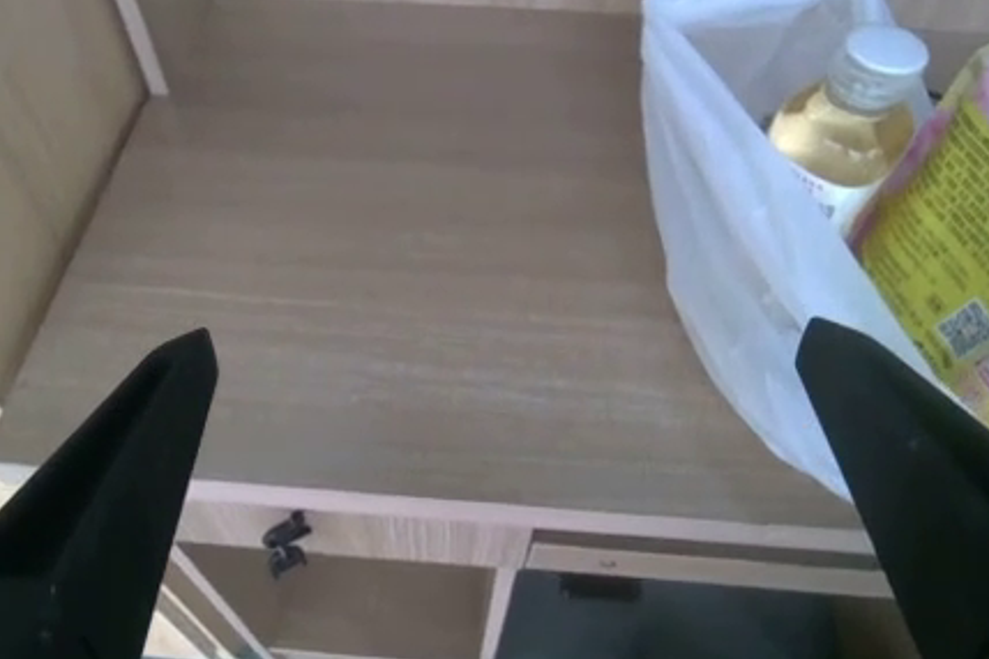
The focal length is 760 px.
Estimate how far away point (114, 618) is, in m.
0.093
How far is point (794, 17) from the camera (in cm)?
47.1
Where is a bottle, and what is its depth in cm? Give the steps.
Location: (840, 130)
Opposite edges: (810, 87), (902, 152)
Size in pixels = sqrt((902 - 810)^2 + (152 - 87)^2) = 113 px
Actual size: about 5.4 cm
Distance = focal length * actual size / size in pixels = 760 * 5.4 / 113 = 36.3 cm
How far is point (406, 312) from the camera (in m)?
0.468
